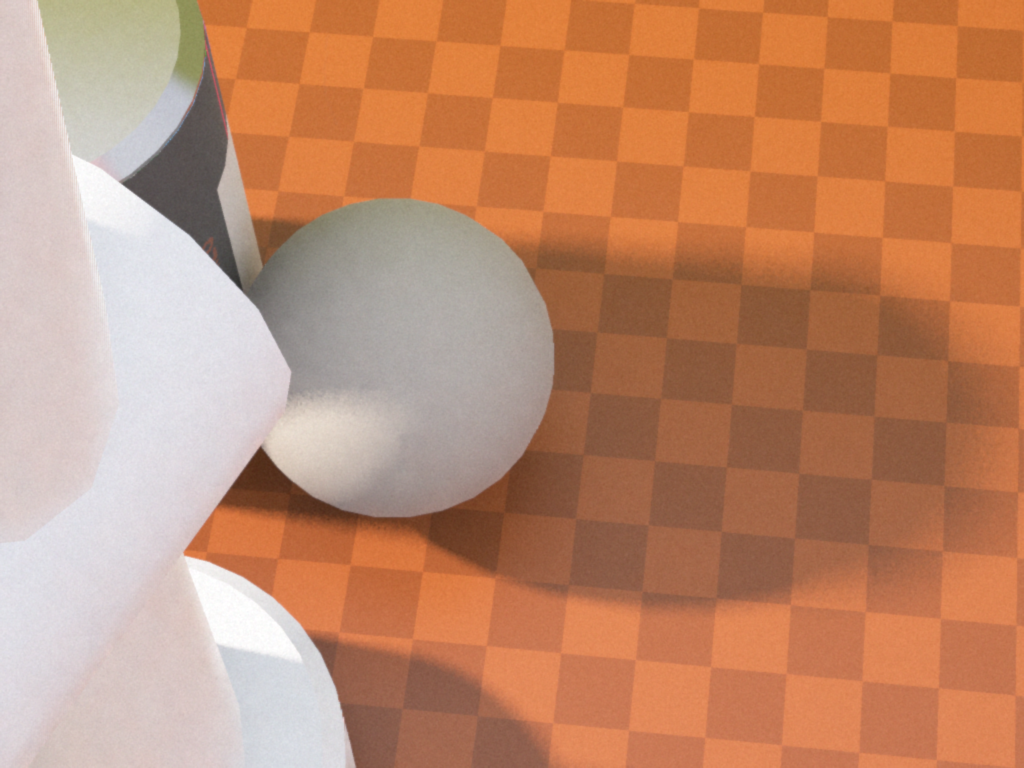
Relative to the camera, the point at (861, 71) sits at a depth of 564 mm.
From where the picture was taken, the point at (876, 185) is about 547 mm away.
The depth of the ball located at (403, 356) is 457 mm.
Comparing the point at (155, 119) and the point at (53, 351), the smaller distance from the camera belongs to the point at (53, 351).
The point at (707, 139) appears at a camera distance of 556 mm.
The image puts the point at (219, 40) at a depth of 575 mm.
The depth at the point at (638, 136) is 557 mm.
